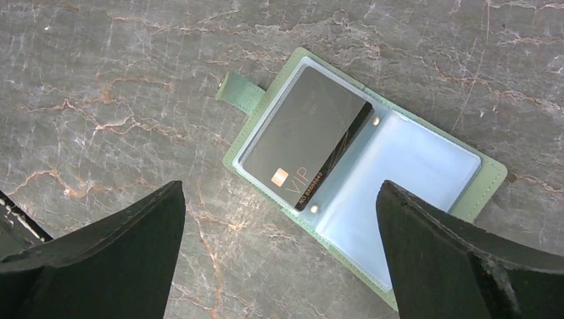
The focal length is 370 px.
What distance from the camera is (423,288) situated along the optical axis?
10.0 cm

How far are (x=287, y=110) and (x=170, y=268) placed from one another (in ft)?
0.487

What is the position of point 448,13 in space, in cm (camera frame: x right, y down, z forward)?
(10.8, -9.5, 23.4)

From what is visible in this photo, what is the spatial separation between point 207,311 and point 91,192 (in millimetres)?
146

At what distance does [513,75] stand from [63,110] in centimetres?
36.3

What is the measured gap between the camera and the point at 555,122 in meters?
0.212

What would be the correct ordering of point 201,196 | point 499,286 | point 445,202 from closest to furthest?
1. point 499,286
2. point 445,202
3. point 201,196

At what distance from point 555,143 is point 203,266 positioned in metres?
0.247

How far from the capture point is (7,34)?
1.207 ft

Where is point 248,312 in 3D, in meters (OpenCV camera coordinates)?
(-0.024, 0.110, 0.267)

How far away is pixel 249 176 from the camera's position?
0.259m

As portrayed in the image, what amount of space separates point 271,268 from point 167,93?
16.2 cm

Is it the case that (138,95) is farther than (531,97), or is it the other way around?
(138,95)

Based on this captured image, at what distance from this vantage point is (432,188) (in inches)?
8.44

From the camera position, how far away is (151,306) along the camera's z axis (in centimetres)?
11.2

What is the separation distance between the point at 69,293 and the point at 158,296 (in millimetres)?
51

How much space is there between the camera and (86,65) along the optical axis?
0.330 metres

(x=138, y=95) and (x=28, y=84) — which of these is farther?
(x=28, y=84)

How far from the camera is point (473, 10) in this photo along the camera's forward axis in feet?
0.751

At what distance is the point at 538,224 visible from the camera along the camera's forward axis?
0.213 metres

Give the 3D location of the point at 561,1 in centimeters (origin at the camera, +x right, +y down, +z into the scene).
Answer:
(16.8, -9.5, 21.4)

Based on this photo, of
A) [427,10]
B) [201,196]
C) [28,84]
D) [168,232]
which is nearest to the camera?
[168,232]

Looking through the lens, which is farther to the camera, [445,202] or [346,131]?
[346,131]
